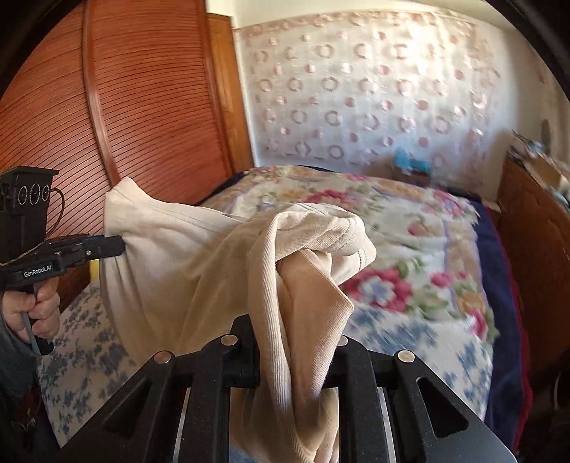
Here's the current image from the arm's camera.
- depth of the floral bedspread seen at (409, 228)
(in millimeters) No need to be exact.
- The floral bedspread seen at (409, 228) sits about 882 mm away.
- The spot at (190, 203) vs the spot at (242, 180): is the first one farther from the camera?
- No
- Estimate depth: the spot at (387, 360). (in millimeters) No need to be exact.
- I'd say 68 mm.
- In terms of distance from the camera, by what margin does the spot at (439, 254) exceed the spot at (458, 292), in millimeters? No need to be exact.
- Close to 157 mm.
- In this picture, how far from the camera is the spot at (260, 74), in millimeters? No need to be exact.
- Roughly 1592 mm from the viewpoint.
- the depth at the spot at (459, 146), in millimeters? No need to be exact.
- About 1195 mm from the camera.
